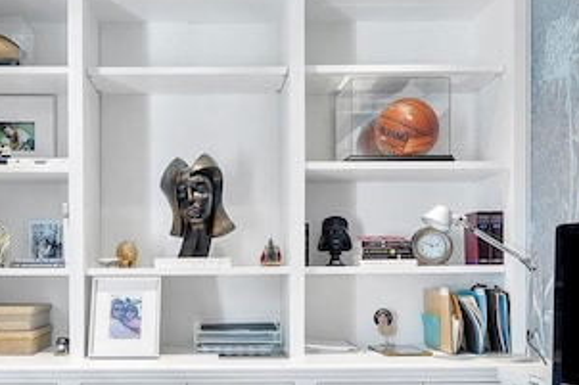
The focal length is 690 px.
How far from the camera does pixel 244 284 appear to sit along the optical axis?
2.90 meters

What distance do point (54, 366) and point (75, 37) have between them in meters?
1.21

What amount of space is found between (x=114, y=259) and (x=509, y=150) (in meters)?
1.58

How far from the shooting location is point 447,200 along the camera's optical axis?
9.90ft

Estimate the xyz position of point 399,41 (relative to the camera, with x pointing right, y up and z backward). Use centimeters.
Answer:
(46, 64, -307)

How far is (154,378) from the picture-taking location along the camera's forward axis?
233 centimetres

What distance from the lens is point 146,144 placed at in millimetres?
2891

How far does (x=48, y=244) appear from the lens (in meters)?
2.76

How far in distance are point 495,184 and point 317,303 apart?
0.85 m

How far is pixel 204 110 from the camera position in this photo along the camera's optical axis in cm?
293

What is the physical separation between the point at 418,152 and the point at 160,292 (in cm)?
113

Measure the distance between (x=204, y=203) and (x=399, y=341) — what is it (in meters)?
1.03

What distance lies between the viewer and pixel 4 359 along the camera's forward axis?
240 cm

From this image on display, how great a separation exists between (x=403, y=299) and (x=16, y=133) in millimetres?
1787

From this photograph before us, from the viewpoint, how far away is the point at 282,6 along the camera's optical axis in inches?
110

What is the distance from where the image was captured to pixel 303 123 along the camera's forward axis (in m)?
2.60

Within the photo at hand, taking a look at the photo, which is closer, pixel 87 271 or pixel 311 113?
pixel 87 271

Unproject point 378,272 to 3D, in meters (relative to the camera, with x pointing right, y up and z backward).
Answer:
(0.33, -0.31, -2.64)

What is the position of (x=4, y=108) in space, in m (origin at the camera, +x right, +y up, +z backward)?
(-1.21, 0.36, -2.82)

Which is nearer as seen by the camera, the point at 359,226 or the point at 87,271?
the point at 87,271
